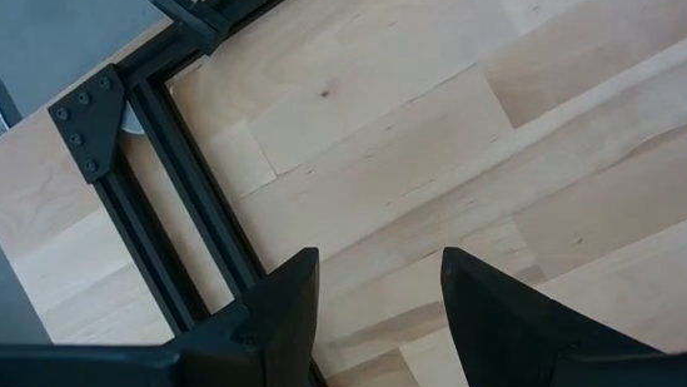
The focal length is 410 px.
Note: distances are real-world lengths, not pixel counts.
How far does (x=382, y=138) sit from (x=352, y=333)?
0.135m

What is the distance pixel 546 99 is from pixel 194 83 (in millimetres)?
231

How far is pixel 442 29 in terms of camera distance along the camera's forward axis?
250 mm

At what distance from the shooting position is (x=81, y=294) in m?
0.315

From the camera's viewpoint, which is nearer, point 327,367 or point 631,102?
point 631,102

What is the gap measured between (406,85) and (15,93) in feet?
4.562

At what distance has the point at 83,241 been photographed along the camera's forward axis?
310mm

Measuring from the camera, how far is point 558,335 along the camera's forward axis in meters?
0.062

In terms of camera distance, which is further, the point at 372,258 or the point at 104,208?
the point at 104,208

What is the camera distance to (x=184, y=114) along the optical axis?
0.287 metres

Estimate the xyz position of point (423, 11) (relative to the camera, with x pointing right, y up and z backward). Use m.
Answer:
(0.050, 0.113, -0.251)

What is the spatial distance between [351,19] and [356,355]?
0.739 feet

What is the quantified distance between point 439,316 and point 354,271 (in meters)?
0.063

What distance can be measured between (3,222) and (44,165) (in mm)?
62

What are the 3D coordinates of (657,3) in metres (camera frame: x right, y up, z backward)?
(0.179, 0.108, -0.229)

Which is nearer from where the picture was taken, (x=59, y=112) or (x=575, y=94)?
(x=575, y=94)

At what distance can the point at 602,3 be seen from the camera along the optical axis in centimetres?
23.3

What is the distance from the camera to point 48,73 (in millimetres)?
1155

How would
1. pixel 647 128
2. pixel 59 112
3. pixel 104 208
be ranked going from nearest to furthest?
1. pixel 647 128
2. pixel 59 112
3. pixel 104 208

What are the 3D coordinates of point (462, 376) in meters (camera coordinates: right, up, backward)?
(0.079, -0.122, -0.269)

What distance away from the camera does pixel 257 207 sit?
0.284 metres

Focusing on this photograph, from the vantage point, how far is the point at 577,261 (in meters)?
0.249

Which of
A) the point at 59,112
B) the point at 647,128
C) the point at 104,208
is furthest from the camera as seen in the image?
the point at 104,208
